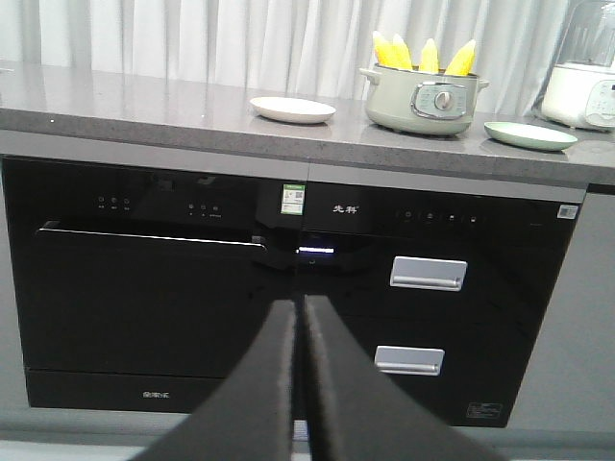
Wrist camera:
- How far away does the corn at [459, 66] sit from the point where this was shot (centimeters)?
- Depth: 110.8 cm.
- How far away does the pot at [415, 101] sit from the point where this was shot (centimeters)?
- Depth: 101.1 cm.
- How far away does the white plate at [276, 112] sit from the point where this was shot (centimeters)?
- Depth: 102.3 cm.
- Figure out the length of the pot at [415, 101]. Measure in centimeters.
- I'd say 22.9 cm.
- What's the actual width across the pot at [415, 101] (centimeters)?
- I'd put it at 12.7 cm.
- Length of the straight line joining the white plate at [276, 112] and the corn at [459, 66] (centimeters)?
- roughly 44.5 cm
